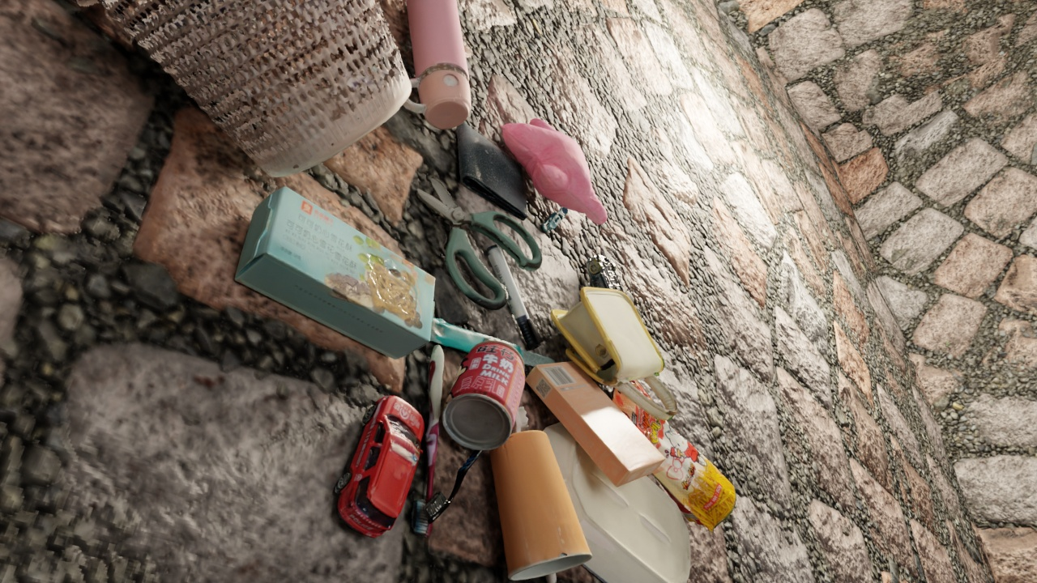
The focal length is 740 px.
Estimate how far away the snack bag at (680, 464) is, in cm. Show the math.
Edges: (612, 394), (726, 518)
Physical span ≈ 21.2 cm
Span in the image = sqrt((726 - 612)^2 + (518 - 394)^2) = 168 px
Distance from the camera = focal length * physical span / span in the image = 740 * 21.2 / 168 = 93.4 cm
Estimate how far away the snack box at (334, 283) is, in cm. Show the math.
Edges: (247, 228), (432, 324)
Physical span ≈ 18.1 cm
Span in the image = sqrt((432 - 247)^2 + (324 - 228)^2) = 208 px
Distance from the camera = focal length * physical span / span in the image = 740 * 18.1 / 208 = 64.4 cm
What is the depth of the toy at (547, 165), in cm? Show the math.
Edges: (526, 123), (598, 224)
Physical span ≈ 17.0 cm
Span in the image = sqrt((598 - 526)^2 + (224 - 123)^2) = 124 px
Distance from the camera = focal length * physical span / span in the image = 740 * 17.0 / 124 = 101.5 cm
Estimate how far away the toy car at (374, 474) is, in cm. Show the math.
Edges: (410, 404), (353, 529)
Physical span ≈ 11.1 cm
Span in the image = sqrt((410 - 353)^2 + (529 - 404)^2) = 137 px
Distance from the camera = focal length * physical span / span in the image = 740 * 11.1 / 137 = 60.0 cm
